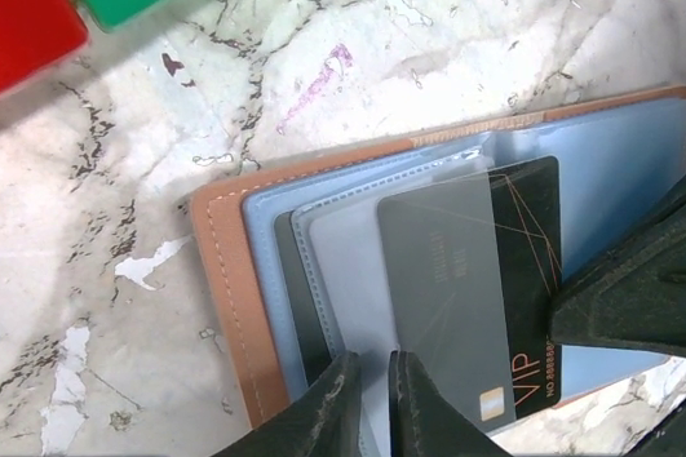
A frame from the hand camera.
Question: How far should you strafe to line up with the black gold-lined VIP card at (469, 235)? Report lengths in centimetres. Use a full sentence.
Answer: For the fingers to line up with the black gold-lined VIP card at (469, 235), the hand should shift 2.5 centimetres right.

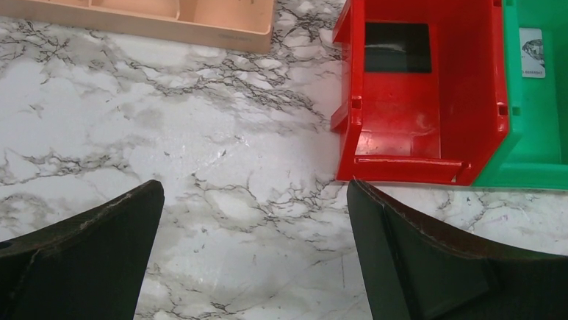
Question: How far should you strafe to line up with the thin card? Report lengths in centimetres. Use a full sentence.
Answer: For the fingers to line up with the thin card, the hand should shift 27.8 centimetres right.

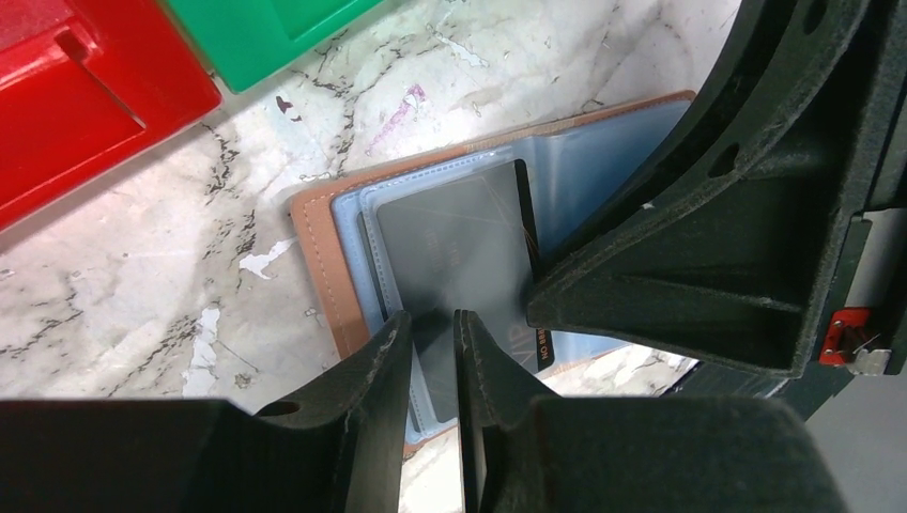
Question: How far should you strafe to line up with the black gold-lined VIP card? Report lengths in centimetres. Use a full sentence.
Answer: For the fingers to line up with the black gold-lined VIP card, the hand should shift 0.7 centimetres right.

